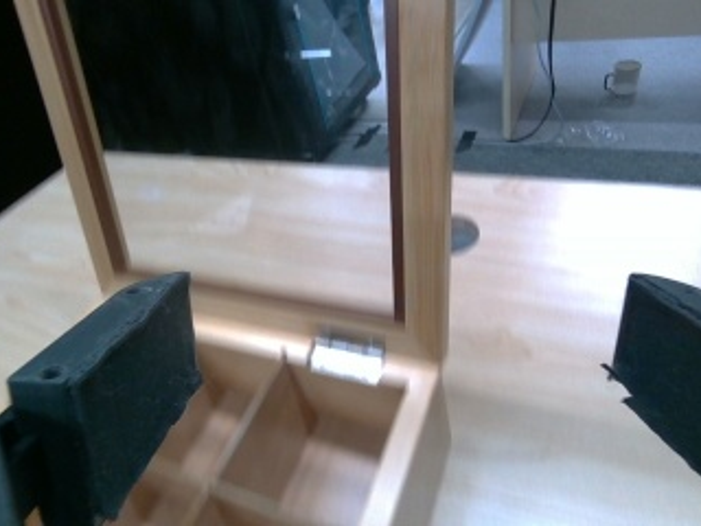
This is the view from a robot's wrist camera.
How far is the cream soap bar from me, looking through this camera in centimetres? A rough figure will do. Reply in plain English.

This image doesn't seem to have a cream soap bar in it.

